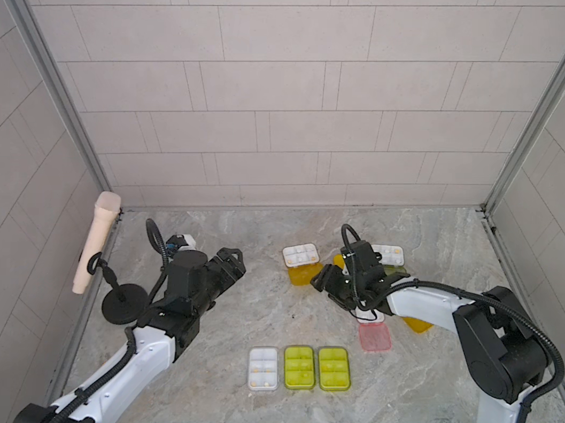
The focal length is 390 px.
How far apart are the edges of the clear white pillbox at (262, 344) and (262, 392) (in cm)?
10.5
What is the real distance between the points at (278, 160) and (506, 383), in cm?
82.0
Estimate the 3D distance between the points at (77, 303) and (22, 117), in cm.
47.9
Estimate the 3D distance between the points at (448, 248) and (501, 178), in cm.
27.4
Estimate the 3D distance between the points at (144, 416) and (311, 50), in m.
0.885
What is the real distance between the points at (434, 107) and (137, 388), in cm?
93.1
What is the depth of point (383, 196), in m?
1.251
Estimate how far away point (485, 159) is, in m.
1.127
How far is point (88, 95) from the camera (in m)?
0.976
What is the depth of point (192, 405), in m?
0.846
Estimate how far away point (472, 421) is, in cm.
82.6
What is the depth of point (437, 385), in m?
0.877
